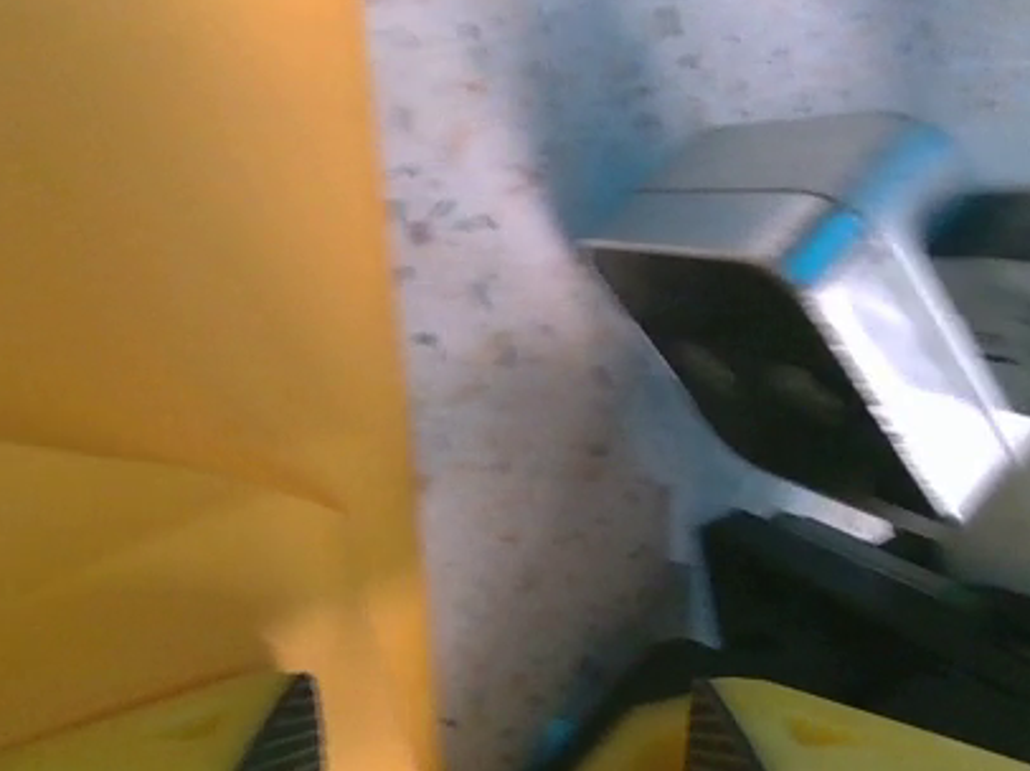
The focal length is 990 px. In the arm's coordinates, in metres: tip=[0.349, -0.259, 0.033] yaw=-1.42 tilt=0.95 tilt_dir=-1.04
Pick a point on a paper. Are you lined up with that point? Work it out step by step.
Paper: pixel (6, 265)
Going straight down, the gripper lands at: (349, 664)
Gap right in the picture ~ -0.033 m
Gap up in the picture ~ 0.044 m
Picture right, in the arm's axes = (cos(yaw), sin(yaw)) = (cos(-1.42), sin(-1.42)) = (0.150, -0.989)
Picture up, in the arm's axes = (-sin(yaw), cos(yaw)) = (0.989, 0.150)
Move = gap right * picture right + gap up * picture up = -0.033 * (0.150, -0.989) + 0.044 * (0.989, 0.150) = (0.039, 0.039) m
New position = tip + move = (0.349, -0.259) + (0.039, 0.039) = (0.388, -0.220) m
Distance to move = sqrt(0.039**2 + 0.039**2) = 0.055 m
Lined up (within 0.02 m)? 0.055 >= 0.02, so no
